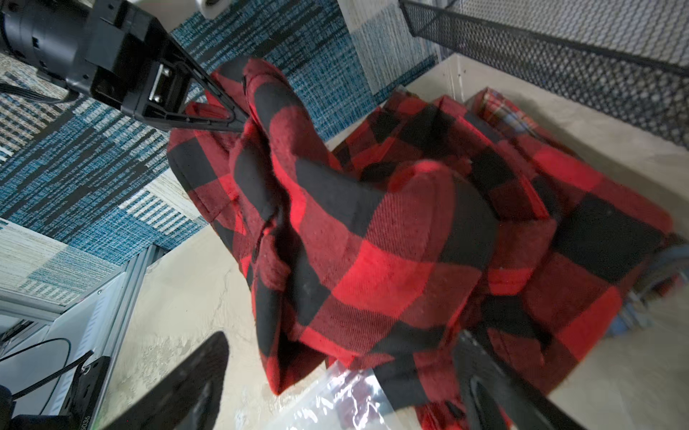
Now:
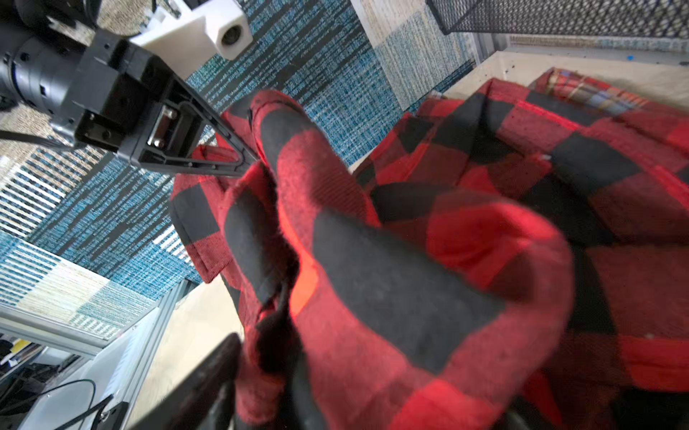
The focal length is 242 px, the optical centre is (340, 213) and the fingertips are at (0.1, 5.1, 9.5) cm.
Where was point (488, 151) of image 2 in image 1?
[435, 151]
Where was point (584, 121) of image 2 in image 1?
[494, 140]
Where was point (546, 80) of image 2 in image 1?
[482, 96]
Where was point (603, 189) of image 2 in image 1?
[496, 187]
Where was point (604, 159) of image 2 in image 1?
[499, 167]
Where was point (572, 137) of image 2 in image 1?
[486, 149]
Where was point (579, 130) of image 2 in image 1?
[490, 145]
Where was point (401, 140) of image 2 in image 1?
[373, 130]
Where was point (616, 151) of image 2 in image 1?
[506, 163]
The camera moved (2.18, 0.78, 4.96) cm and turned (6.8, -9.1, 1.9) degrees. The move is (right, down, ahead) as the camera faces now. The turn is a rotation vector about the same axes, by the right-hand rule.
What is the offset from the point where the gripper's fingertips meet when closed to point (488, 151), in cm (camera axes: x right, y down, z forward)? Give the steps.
In image 1: (435, 151)
Lens distortion: small
Without the rotation = (435, 151) rotated by (-6.8, 9.1, -1.9) degrees = (478, 173)
Disparity in y = 173 − 151 = 22 px
Pixels from centre = 173 − 213 = -40 px
Depth = (focal length × move down − pixels from centre × move ahead) / disparity = (242 × 0.78 − (-40) × 4.96) / 22 = (188.76 − (-198.4)) / 22 = 387.16 / 22 = 17.6 cm
Right of the camera ≈ 10.8 cm
Down from the camera ≈ -4.2 cm
From the fingertips = (right, down, depth) − fingertips = (10.8, -4.2, 17.6) − (0.1, 5.1, 9.5) = (10.7, -9.3, 8.1) cm
Between the fingers? no
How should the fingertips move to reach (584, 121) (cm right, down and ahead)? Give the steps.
In image 1: (494, 140)
Lens distortion: small
Without the rotation = (494, 140) rotated by (-6.8, 9.1, -1.9) degrees = (546, 157)
Disparity in x = 546 − 584 = -38 px
Pixels from centre = 546 − 340 = 206 px
Depth = (focal length × move right − pixels from centre × move ahead) / disparity = (242 × 2.18 − 206 × 4.96) / (-38) = (527.56 − 1021.76) / (-38) = -494.2 / (-38) = 13.0 cm
Right of the camera ≈ 13.2 cm
Down from the camera ≈ -4.6 cm
From the fingertips = (right, down, depth) − fingertips = (13.2, -4.6, 13.0) − (0.1, 5.1, 9.5) = (13.1, -9.7, 3.5) cm
Between the fingers? no
